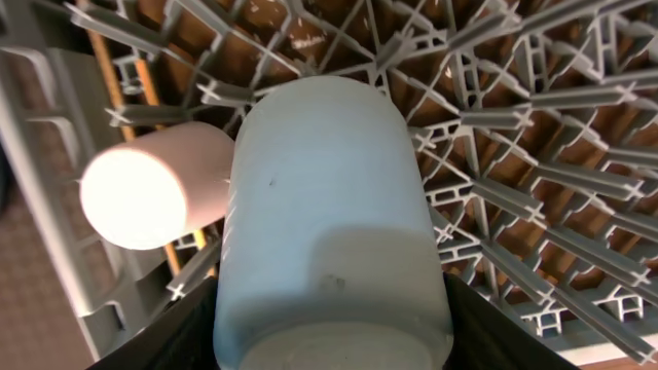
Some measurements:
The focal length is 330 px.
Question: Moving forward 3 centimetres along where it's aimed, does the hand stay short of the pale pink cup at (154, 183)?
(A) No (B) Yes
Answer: B

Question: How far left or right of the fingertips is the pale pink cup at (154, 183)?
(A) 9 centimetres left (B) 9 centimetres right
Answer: A

